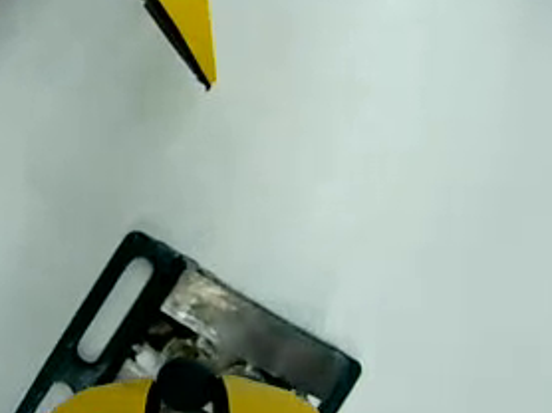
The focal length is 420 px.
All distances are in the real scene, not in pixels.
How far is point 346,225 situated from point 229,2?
13.8 centimetres

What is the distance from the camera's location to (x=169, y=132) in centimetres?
20.0

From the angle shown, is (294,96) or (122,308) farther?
(294,96)

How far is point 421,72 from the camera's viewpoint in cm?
24.5

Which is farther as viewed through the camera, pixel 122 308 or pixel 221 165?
pixel 221 165

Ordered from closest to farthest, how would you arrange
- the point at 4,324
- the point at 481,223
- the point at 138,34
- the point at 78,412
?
the point at 78,412
the point at 4,324
the point at 138,34
the point at 481,223

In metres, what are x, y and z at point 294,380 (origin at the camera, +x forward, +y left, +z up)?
(0.156, -0.010, -0.067)

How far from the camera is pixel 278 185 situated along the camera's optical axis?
8.29 inches

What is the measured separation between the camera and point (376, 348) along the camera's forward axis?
215 millimetres

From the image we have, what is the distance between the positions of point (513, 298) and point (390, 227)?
11.2cm

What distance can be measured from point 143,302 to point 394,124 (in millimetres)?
165

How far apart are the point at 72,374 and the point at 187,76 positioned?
0.159m

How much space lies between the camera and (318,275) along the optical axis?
8.29 inches

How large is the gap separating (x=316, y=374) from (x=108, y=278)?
3.98 inches

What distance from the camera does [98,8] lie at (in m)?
0.198

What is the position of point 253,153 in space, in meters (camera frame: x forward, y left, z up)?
(0.209, 0.011, 0.026)

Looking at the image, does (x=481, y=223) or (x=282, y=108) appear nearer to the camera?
(x=282, y=108)

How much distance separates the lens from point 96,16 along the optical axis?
19.7cm

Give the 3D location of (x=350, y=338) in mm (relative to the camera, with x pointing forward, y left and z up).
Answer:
(212, -41, -68)

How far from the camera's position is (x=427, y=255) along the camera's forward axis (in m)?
0.229

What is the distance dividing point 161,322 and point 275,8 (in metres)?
0.178

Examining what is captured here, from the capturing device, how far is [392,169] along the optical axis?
0.229 meters

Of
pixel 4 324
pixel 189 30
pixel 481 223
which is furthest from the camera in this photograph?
pixel 481 223
